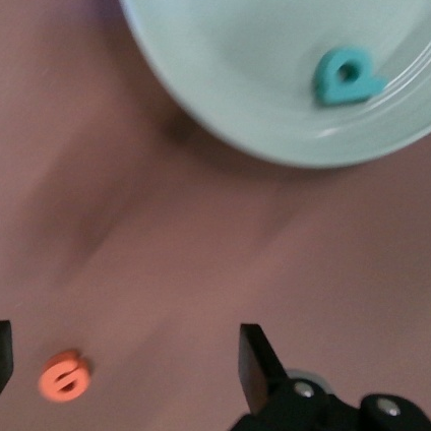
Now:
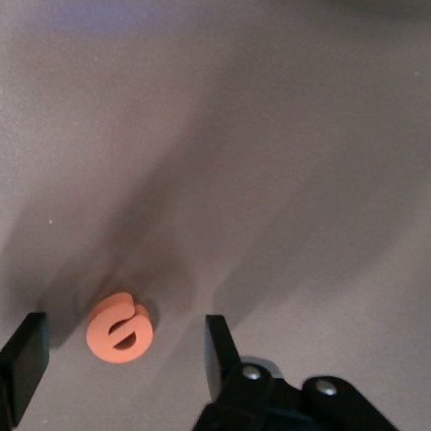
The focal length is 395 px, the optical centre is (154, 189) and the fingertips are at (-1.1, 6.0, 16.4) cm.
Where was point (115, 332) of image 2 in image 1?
[60, 380]
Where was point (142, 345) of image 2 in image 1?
[80, 389]
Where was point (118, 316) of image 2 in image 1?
[64, 369]
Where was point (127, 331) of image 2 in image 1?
[69, 380]
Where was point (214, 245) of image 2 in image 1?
[136, 321]
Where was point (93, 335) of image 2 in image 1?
[43, 383]
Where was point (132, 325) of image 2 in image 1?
[73, 376]
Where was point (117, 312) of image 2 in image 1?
[63, 366]
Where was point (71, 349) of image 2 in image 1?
[26, 391]
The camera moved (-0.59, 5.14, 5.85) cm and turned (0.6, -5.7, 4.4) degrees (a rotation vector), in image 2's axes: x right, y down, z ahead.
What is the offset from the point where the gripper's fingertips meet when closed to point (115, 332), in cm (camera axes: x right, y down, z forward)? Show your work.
In image 1: (60, 380)
Lens distortion: small
With the camera's turn undone = (60, 380) rotated by (-0.6, 5.7, -4.4) degrees = (115, 387)
Parallax in y = 387 - 332 = 55 px
Pixels from centre = 387 - 189 = 198 px
Depth = (focal length * move down - pixels from centre * move ahead) / parallax = (395 * 5.14 - 198 * 5.85) / 55 = (2030.3 - 1158.3) / 55 = 872 / 55 = 15.9 cm
Right of the camera = (x - centre x) * depth / focal length = (115 - 154) * 15.9 / 395 = -1.6 cm
Down from the camera = (y - centre y) * depth / focal length = (332 - 189) * 15.9 / 395 = 5.8 cm
From the fingertips = (right, down, depth) - fingertips = (-1.6, 5.8, 15.9) - (-1.1, 6.0, 16.4) = (-0.5, -0.2, -0.5) cm
Between the fingers? yes
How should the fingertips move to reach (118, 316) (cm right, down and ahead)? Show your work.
In image 1: (64, 369)
Lens distortion: small
With the camera's turn undone = (64, 369) rotated by (-0.6, 5.7, -4.4) degrees = (118, 376)
Parallax in y = 376 - 316 = 60 px
Pixels from centre = 376 - 189 = 187 px
Depth = (focal length * move down - pixels from centre * move ahead) / parallax = (395 * 5.14 - 187 * 5.85) / 60 = (2030.3 - 1093.95) / 60 = 936.35 / 60 = 15.6 cm
Right of the camera = (x - centre x) * depth / focal length = (118 - 154) * 15.6 / 395 = -1.4 cm
Down from the camera = (y - centre y) * depth / focal length = (316 - 189) * 15.6 / 395 = 5.0 cm
From the fingertips = (right, down, depth) - fingertips = (-1.4, 5.0, 15.6) - (-1.1, 6.0, 16.4) = (-0.3, -1.0, -0.8) cm
Between the fingers? yes
